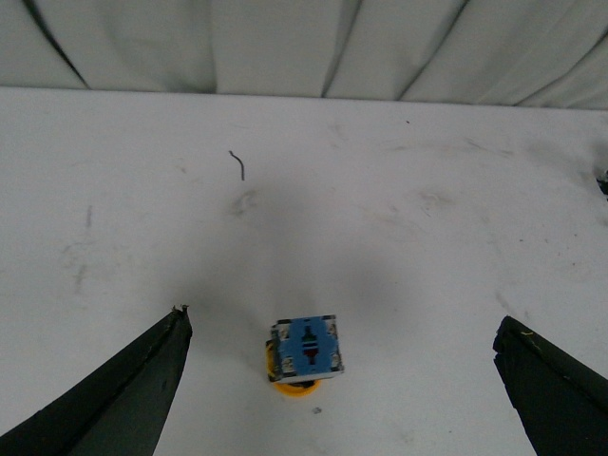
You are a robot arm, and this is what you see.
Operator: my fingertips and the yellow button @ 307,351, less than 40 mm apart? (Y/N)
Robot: N
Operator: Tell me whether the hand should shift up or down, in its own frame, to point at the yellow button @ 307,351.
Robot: down
